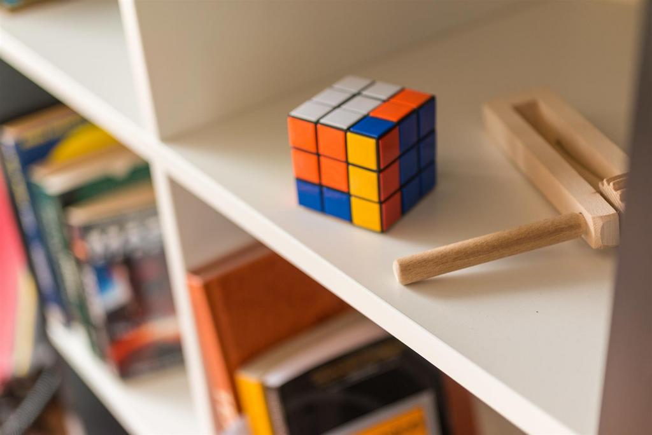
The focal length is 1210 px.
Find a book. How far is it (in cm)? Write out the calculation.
Position in the image: (72, 191)
Endpoints: (72, 317), (95, 151)
Apparent size = √((95 - 72)² + (317 - 151)²) = 168 px
Actual size ≈ 14.2 cm
Depth = focal length × actual size / apparent size = 1210 × 14.2 / 168 = 102.3 cm
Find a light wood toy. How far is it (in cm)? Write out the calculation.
Position in the image: (556, 177)
Endpoints: (402, 282), (599, 132)
Apparent size = √((599 - 402)² + (282 - 132)²) = 248 px
Actual size ≈ 13.5 cm
Depth = focal length × actual size / apparent size = 1210 × 13.5 / 248 = 65.9 cm
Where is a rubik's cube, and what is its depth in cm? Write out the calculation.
Position in the image: (364, 151)
Endpoints: (297, 177), (435, 124)
Apparent size = √((435 - 297)² + (177 - 124)²) = 148 px
Actual size ≈ 8.2 cm
Depth = focal length × actual size / apparent size = 1210 × 8.2 / 148 = 67.0 cm
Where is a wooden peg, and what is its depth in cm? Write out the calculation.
Position in the image: (489, 248)
Endpoints: (394, 273), (586, 222)
Apparent size = √((586 - 394)² + (273 - 222)²) = 199 px
Actual size ≈ 10.2 cm
Depth = focal length × actual size / apparent size = 1210 × 10.2 / 199 = 62.0 cm
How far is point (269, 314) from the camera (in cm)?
83.1
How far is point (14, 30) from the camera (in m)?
0.900
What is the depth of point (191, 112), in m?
0.759
